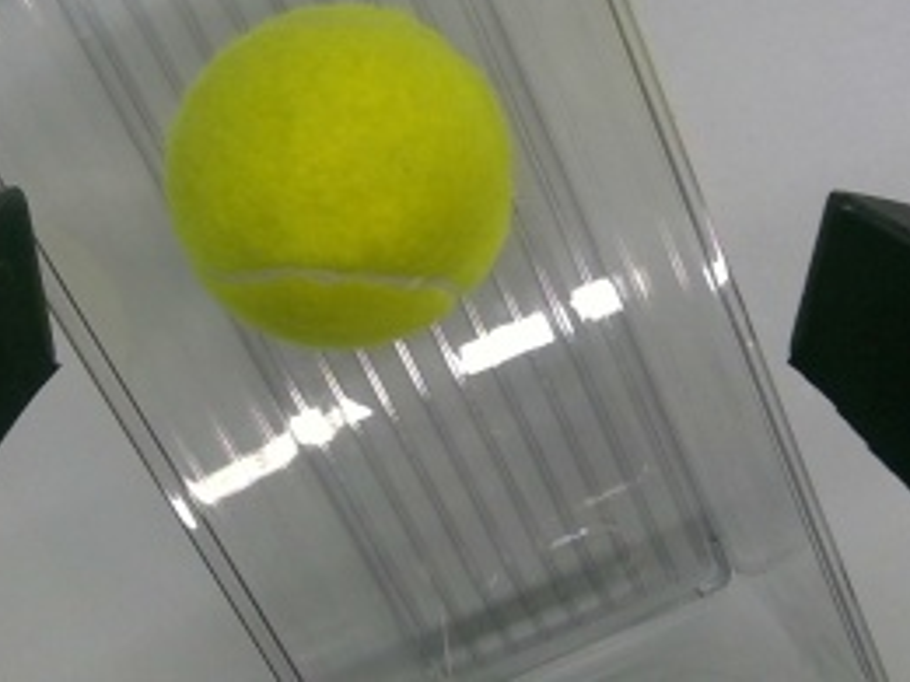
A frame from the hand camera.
Measure the width of the tennis ball near column 341, row 145 from the image.
(1) 61 mm (2) 118 mm
1
Guess how far the tennis ball near column 341, row 145 is from the lens.
(1) 63 mm (2) 120 mm
2
